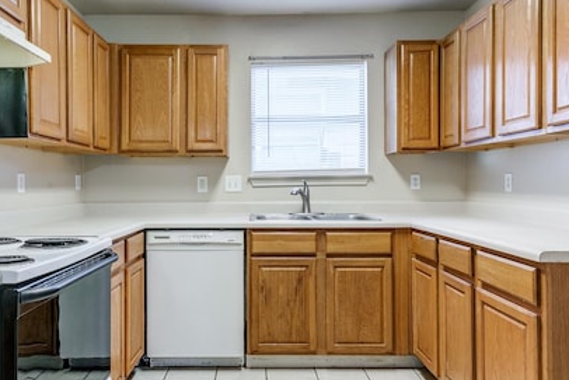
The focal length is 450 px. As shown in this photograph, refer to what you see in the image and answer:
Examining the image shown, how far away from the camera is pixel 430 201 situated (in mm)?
3471

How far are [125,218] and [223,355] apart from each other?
44.0 inches

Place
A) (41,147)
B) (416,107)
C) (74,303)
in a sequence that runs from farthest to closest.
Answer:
(416,107)
(41,147)
(74,303)

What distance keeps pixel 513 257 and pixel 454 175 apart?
71.5 inches

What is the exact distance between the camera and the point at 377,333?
277 cm

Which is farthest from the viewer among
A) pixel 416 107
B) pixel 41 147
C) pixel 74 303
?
pixel 416 107

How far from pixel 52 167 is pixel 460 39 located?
2.65 metres

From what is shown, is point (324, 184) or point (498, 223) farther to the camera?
point (324, 184)

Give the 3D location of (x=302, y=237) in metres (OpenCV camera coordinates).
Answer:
(0.10, 0.28, 2.75)

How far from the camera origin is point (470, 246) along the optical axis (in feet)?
6.87

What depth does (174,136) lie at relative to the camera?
3038mm

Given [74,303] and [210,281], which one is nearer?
[74,303]

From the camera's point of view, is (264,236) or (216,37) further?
(216,37)

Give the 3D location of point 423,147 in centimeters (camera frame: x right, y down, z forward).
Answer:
(94, -29, 316)

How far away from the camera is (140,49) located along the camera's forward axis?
2992 mm

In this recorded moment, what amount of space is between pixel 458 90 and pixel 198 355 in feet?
7.39

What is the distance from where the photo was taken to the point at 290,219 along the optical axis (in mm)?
3023

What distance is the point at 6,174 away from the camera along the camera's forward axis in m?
2.26

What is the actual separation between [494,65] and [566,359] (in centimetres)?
149

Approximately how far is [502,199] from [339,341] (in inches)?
53.0

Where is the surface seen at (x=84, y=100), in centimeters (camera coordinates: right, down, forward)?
(-117, -52, 256)

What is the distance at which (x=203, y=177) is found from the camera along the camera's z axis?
11.1ft

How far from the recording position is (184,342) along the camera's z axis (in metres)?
2.71
